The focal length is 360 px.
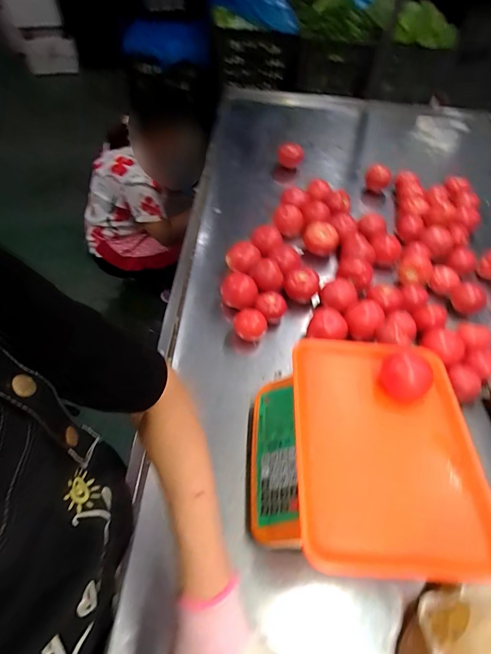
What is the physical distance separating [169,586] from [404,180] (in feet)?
3.49

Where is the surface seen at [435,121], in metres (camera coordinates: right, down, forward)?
(0.763, -0.826, 1.458)

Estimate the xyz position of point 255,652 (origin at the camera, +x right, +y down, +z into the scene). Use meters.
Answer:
(0.009, 0.299, 0.333)

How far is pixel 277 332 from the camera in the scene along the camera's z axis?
2.376 ft

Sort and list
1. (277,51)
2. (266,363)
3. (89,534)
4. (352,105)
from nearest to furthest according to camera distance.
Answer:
(89,534)
(266,363)
(352,105)
(277,51)

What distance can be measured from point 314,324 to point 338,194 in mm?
423

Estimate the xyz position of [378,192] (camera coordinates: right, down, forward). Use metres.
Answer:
(0.398, -0.404, 1.084)

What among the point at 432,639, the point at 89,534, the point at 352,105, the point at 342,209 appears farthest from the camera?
the point at 352,105

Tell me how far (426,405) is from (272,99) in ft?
4.90

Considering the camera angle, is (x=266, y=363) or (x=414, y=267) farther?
(x=414, y=267)

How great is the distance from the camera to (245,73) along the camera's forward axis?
1.76 m

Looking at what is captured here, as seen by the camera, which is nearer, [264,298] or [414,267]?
[264,298]

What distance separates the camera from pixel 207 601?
1.046ft

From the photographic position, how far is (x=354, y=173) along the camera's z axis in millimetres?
1133

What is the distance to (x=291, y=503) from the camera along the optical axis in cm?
46.8

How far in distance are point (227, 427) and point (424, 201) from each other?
78.9cm

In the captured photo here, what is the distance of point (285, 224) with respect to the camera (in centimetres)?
90.5

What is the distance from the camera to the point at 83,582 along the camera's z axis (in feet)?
0.95

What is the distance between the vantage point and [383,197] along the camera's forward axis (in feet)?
3.57

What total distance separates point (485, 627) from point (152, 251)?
148.7cm

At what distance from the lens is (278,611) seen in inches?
21.12

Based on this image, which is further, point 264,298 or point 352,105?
point 352,105

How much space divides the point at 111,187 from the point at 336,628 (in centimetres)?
142.1
